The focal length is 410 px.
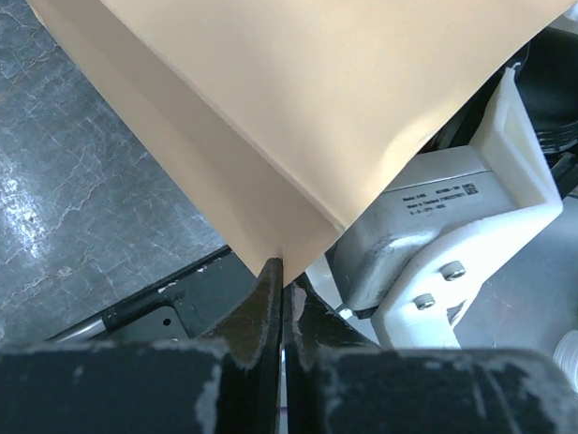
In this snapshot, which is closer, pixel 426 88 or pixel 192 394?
pixel 192 394

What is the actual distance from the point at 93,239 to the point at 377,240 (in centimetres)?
26.8

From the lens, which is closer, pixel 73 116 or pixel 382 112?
pixel 382 112

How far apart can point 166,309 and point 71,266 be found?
0.079 m

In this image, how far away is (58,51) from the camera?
274 mm

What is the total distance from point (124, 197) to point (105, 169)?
2.5 cm

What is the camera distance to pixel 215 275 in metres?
0.353

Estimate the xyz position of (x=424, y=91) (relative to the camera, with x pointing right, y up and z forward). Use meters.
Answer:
(0.036, 0.033, 0.107)

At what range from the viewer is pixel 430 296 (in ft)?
0.360

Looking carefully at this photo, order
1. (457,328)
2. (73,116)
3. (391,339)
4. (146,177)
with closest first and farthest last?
(391,339)
(73,116)
(146,177)
(457,328)

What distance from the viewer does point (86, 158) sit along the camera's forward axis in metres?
0.292

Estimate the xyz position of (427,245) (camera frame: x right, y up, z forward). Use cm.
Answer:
(3.3, -0.7, 9.7)

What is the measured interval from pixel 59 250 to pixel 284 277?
24.0 cm

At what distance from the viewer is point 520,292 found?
22.40 inches

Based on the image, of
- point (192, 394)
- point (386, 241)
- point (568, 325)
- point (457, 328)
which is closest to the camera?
point (192, 394)

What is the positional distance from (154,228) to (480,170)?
271 mm

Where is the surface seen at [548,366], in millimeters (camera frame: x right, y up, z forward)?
(21, -12, 32)

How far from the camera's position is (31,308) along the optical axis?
292 millimetres

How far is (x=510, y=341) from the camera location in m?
0.577

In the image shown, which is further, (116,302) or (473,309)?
(473,309)

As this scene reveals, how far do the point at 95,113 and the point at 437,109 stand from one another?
0.261 meters

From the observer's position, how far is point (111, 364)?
0.032 meters

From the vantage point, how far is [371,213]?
9.9 centimetres
